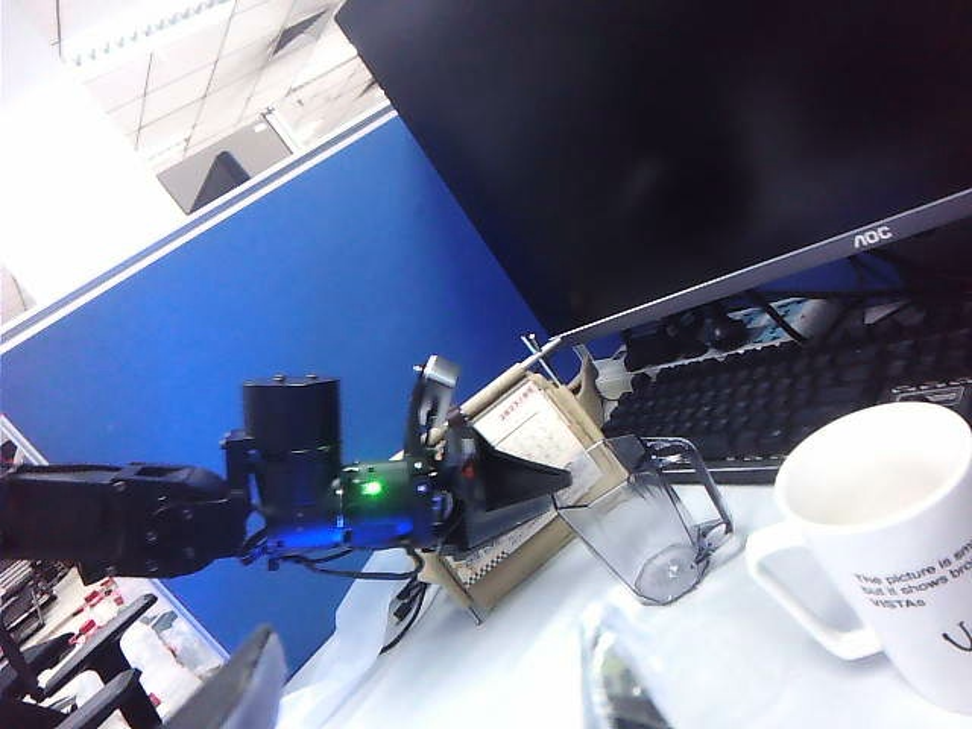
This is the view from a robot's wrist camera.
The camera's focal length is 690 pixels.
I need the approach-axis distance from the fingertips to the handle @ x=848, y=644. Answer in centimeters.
Roughly 17.5 cm

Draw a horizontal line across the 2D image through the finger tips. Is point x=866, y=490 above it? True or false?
True

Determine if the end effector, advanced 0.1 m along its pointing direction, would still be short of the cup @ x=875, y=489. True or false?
True

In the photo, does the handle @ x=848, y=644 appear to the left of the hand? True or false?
False

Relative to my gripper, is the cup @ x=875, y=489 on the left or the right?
Right

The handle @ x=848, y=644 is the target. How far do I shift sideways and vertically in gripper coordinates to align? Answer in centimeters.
Right 19.1 cm, down 23.5 cm

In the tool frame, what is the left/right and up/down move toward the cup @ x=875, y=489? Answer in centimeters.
Right 18.9 cm, down 14.6 cm

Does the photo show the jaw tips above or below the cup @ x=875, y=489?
Below

